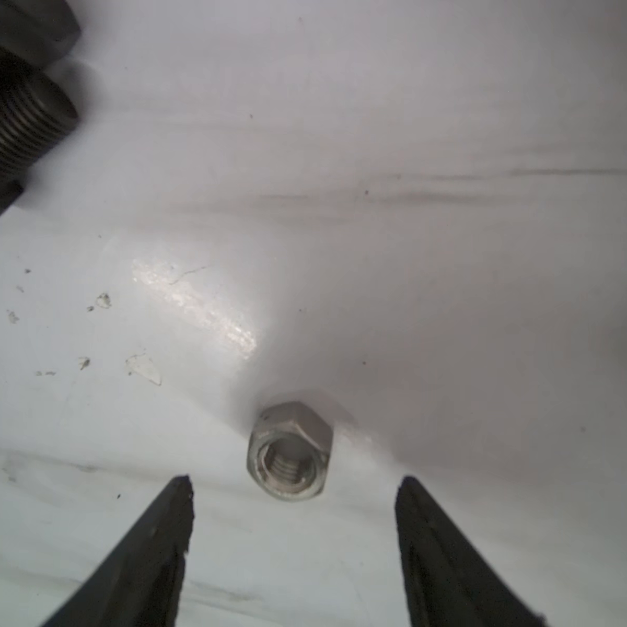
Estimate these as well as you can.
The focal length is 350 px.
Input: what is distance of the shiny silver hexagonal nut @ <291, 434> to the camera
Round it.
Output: 0.10 m
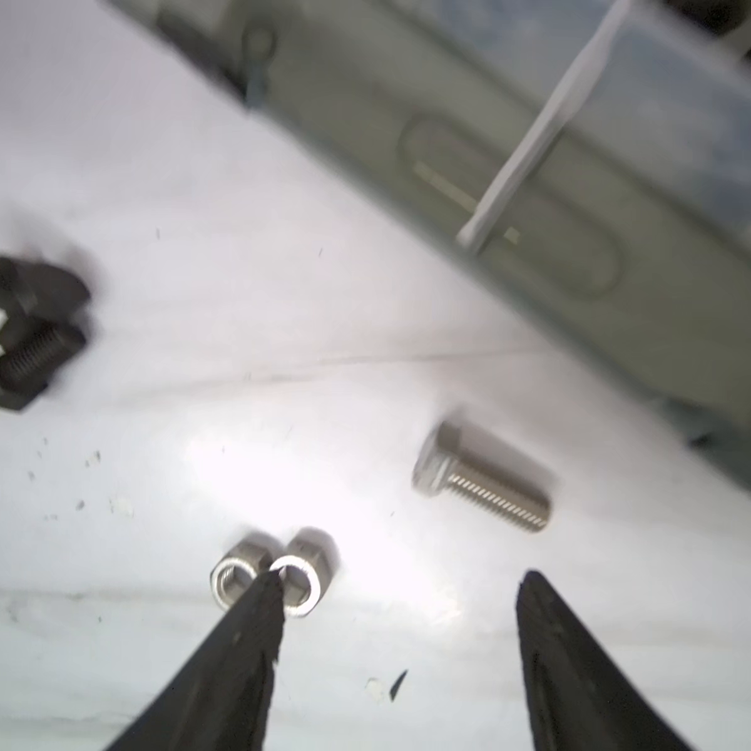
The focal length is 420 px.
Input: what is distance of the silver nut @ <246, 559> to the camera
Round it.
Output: 0.18 m
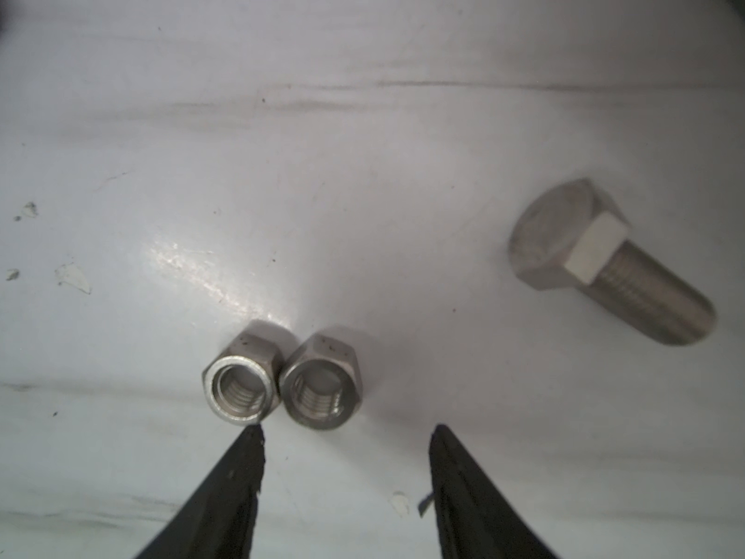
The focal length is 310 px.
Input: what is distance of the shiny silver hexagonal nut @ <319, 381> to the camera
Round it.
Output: 0.10 m
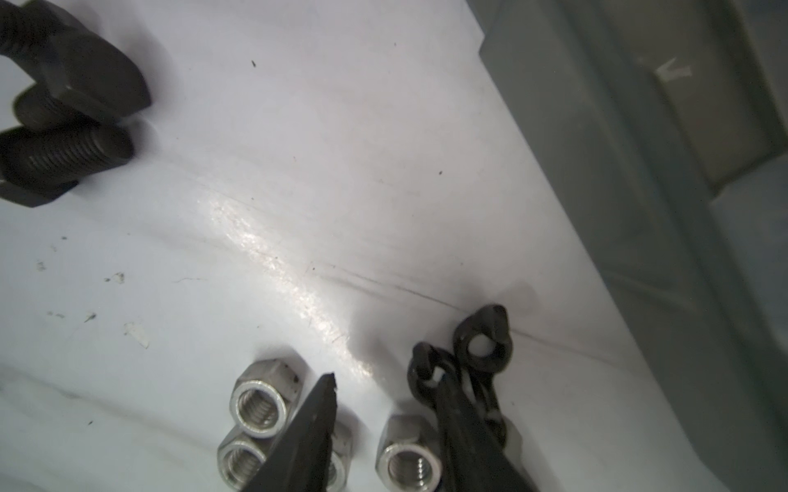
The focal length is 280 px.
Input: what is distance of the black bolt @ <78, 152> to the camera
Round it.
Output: 0.09 m
